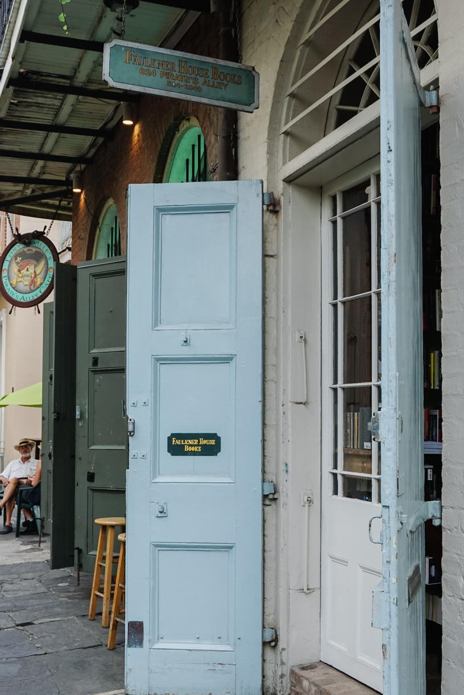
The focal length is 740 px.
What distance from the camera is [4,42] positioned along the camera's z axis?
6273mm

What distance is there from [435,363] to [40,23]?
4110 mm

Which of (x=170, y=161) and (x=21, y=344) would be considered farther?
(x=21, y=344)

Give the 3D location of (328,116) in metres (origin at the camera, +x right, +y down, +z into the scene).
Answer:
(0.60, -1.44, 4.66)

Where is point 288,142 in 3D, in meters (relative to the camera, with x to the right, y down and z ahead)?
(0.35, -1.27, 4.63)

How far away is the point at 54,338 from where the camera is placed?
22.7ft

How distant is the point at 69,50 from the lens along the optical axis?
6.45 meters

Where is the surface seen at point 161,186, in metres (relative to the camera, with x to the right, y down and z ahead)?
(-0.43, -0.99, 4.56)

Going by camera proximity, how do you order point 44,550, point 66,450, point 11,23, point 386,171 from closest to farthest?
point 386,171
point 11,23
point 66,450
point 44,550

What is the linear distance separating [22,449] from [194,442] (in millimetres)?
7493

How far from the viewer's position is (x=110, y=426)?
656 cm

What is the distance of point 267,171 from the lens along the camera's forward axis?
15.2ft

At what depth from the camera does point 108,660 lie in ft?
16.6

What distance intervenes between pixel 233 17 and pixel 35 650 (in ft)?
15.3

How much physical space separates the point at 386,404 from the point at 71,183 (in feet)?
27.3

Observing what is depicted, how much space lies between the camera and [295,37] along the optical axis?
4.46 metres

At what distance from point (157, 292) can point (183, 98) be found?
1146 mm

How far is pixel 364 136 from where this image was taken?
154 inches

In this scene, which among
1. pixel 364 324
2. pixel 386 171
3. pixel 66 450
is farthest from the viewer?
pixel 66 450

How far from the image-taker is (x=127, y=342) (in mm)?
4508

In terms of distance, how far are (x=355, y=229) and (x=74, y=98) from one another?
4.06m

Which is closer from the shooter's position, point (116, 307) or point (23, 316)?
point (116, 307)

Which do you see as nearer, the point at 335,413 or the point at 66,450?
the point at 335,413
